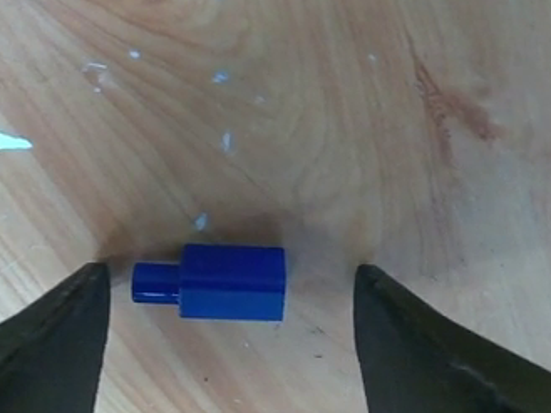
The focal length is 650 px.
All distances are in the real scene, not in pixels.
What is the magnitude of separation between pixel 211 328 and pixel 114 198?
0.147 feet

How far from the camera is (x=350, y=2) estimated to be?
0.112 metres

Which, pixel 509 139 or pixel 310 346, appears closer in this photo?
pixel 509 139

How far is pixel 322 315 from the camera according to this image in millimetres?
160

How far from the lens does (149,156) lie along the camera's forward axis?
130mm

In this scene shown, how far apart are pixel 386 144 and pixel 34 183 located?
0.073 m

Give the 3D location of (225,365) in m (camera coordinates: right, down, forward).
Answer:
(-0.013, 0.042, 0.171)

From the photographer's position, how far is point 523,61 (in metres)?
0.120

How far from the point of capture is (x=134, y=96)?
12.2 centimetres

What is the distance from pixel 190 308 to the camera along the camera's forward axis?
0.141m

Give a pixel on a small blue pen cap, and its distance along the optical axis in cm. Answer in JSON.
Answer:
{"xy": [215, 281], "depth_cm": 13.9}

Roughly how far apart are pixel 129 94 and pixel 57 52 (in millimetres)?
15

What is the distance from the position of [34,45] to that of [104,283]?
0.053 m

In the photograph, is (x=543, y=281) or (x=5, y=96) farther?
(x=543, y=281)

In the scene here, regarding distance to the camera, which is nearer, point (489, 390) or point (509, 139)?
point (489, 390)

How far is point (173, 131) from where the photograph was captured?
127mm

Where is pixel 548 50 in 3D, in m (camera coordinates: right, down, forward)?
(0.049, -0.028, 0.119)

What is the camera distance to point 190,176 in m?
0.134
